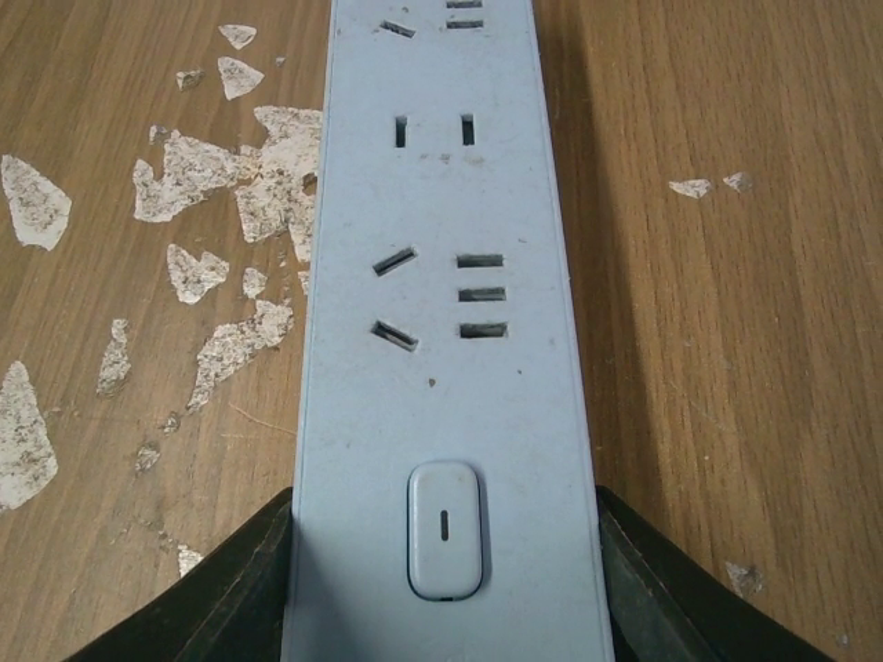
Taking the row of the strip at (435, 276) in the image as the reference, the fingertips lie below it.
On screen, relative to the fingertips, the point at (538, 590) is lower.
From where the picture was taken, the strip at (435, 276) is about 95 millimetres away.
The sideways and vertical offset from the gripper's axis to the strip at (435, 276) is 2 millimetres left and 39 millimetres up.
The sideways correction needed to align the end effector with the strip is 2 millimetres left.
